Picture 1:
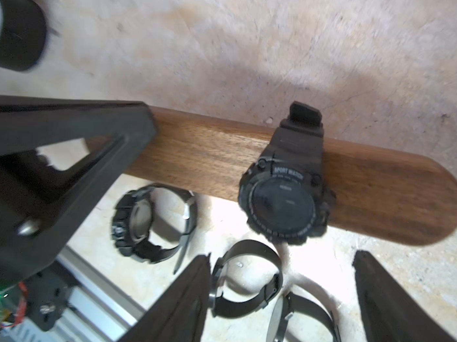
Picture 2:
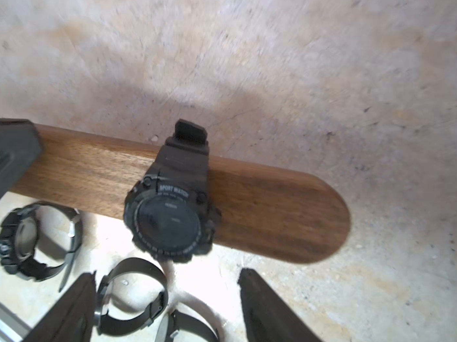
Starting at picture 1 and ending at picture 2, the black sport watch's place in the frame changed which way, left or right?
left
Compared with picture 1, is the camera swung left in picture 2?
no
